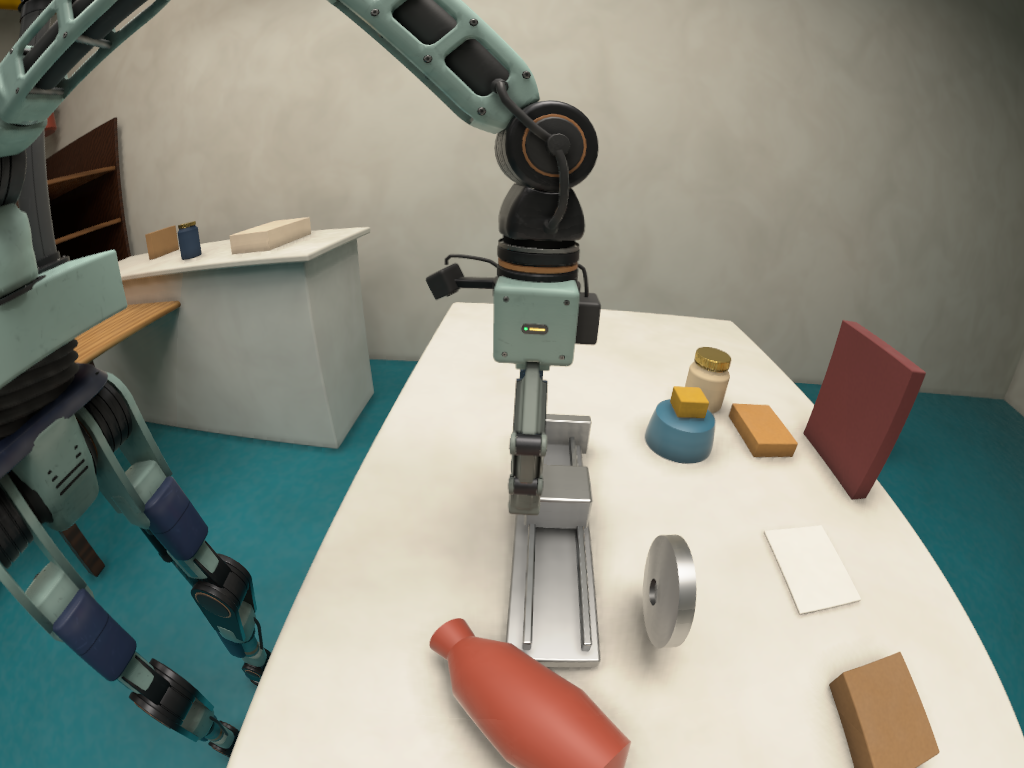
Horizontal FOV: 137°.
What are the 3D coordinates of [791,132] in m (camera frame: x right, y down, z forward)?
(1.528, -1.375, 1.700)

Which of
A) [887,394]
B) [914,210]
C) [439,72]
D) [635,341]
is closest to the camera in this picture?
[439,72]

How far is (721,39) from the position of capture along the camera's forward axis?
150.9 centimetres

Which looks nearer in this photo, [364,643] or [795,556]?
[364,643]

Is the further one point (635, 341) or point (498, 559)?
point (635, 341)

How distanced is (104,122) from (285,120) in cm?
185.7

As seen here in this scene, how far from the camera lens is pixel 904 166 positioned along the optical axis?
1.631m

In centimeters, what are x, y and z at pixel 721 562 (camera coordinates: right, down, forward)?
(24.0, 20.4, 41.9)

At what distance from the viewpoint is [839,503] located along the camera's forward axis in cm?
48.3

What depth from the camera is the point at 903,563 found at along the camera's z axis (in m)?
0.366

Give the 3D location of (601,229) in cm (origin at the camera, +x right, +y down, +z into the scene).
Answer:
(46.5, -80.3, 208.9)

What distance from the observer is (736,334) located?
1055mm

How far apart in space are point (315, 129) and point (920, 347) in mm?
4345

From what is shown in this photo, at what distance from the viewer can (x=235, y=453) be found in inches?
65.44

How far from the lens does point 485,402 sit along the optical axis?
0.718m

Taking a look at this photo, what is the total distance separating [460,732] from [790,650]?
32.5 centimetres

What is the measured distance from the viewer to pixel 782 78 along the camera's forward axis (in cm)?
155.6

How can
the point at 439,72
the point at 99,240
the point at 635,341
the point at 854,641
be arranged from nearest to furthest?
1. the point at 439,72
2. the point at 854,641
3. the point at 635,341
4. the point at 99,240

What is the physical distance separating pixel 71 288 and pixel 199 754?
1120mm

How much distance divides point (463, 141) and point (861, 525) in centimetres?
217.4

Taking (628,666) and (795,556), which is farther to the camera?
(795,556)

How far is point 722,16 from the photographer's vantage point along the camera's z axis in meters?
1.438

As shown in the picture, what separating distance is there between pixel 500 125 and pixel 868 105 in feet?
9.439
